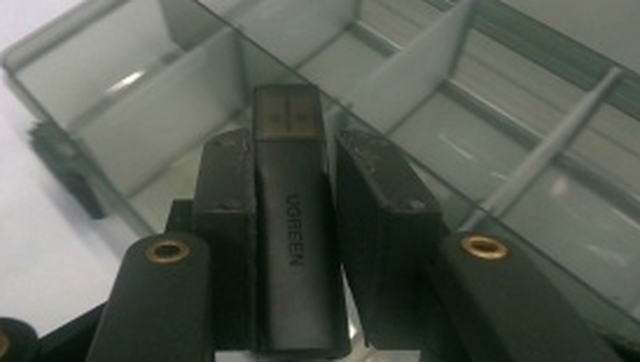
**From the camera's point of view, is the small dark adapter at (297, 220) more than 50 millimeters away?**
yes

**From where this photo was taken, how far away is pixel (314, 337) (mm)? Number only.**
85

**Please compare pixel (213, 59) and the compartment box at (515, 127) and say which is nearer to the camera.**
pixel (213, 59)

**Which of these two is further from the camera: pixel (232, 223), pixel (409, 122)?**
pixel (409, 122)

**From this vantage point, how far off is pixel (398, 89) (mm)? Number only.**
173

